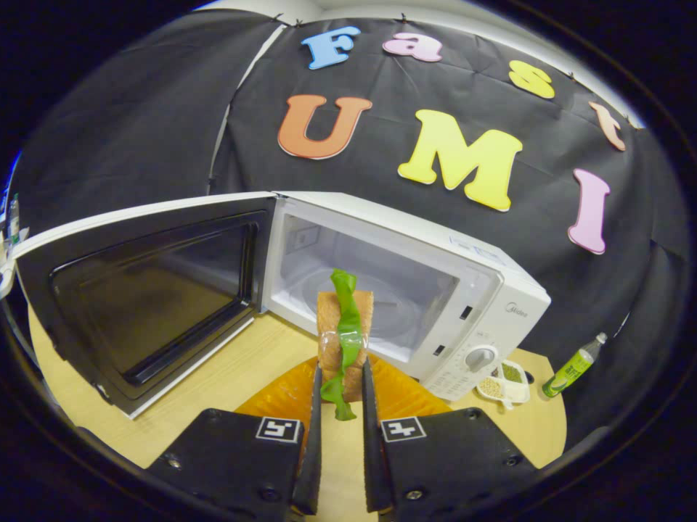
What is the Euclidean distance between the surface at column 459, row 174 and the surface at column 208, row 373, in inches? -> Somewhere around 30.2 inches.
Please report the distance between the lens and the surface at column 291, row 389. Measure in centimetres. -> Estimated at 9.8 centimetres.
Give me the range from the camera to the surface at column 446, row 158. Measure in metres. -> Its depth is about 0.577 metres.
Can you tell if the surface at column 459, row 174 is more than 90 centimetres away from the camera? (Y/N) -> N.
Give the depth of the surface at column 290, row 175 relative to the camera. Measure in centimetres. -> The depth is 70.2 centimetres.
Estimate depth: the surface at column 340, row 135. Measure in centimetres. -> It's roughly 63.0 centimetres from the lens.
